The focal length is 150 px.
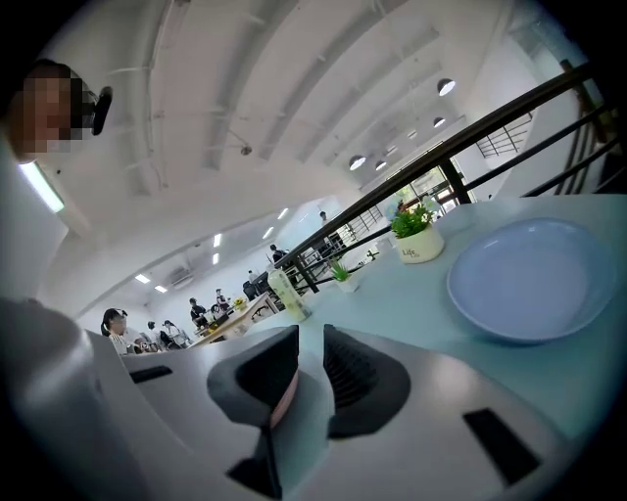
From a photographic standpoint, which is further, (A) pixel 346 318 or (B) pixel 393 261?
(B) pixel 393 261

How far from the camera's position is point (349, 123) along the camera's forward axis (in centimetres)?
360.5

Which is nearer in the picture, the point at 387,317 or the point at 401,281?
the point at 387,317

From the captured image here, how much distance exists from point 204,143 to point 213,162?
58.6 cm

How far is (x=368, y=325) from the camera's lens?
10.63 inches

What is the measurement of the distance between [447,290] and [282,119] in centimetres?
410.0

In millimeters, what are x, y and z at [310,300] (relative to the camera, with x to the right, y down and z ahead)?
(-12, 194, 602)

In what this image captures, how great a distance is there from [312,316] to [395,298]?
0.272 metres

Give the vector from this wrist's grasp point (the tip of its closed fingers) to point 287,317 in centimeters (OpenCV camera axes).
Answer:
(-9.7, 20.7, 47.4)

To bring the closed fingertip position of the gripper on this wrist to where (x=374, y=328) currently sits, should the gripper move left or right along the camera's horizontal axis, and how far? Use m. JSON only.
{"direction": "right", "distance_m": 0.124}

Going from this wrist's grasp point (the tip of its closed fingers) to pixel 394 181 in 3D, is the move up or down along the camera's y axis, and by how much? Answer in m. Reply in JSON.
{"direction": "up", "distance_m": 0.426}

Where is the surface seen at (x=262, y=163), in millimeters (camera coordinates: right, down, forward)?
(-1371, -2454, 3529)

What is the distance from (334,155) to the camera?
4.859 m

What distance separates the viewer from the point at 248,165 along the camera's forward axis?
3252 millimetres

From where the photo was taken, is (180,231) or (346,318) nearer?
(346,318)

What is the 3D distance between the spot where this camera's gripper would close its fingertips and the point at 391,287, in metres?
0.310

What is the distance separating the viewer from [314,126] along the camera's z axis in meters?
3.361

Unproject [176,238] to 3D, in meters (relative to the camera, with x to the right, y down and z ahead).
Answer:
(-2.258, -0.272, 1.948)

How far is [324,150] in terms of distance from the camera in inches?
174.23

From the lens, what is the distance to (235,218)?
8.870 feet

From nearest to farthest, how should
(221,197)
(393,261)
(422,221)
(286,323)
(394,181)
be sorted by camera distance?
(422,221) → (393,261) → (286,323) → (394,181) → (221,197)

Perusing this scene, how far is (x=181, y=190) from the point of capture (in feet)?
7.039

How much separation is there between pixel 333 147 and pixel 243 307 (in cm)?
541.6

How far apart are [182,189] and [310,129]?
351.3cm

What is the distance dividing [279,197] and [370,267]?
11.581 ft

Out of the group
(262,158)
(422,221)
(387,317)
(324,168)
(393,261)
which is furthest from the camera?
(324,168)

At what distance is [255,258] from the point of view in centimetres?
613.6
